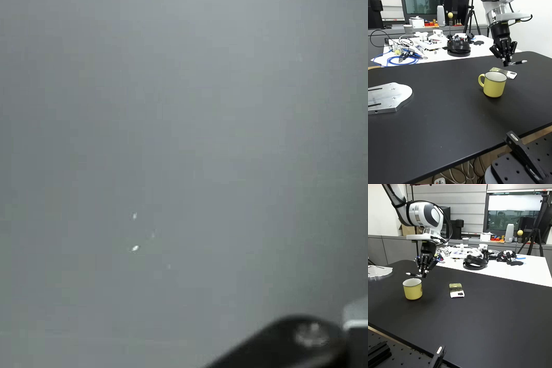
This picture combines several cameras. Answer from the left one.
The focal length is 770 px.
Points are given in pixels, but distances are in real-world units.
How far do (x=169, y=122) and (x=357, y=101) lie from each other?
0.08 metres

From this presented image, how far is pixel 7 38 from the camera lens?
1.140 feet

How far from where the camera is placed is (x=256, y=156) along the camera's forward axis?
0.31 m

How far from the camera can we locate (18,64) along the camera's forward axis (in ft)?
1.13

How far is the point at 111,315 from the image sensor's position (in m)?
0.31

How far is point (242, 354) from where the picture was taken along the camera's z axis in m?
0.12

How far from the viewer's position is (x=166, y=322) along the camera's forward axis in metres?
0.30

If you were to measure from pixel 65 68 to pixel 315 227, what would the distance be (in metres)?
0.13

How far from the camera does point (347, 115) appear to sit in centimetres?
30.3

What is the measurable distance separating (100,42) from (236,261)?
11.2 cm

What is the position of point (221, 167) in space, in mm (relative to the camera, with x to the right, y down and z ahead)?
(15, -6, 311)

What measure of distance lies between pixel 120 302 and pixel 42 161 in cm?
6.8

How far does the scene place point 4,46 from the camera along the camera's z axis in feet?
1.14

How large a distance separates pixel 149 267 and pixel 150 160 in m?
0.04

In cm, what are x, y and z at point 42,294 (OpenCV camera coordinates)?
(-5.4, 4.4, 31.6)

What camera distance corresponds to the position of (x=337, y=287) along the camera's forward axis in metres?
0.29

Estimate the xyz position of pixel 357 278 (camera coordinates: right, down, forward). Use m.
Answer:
(0.066, 0.036, 0.287)
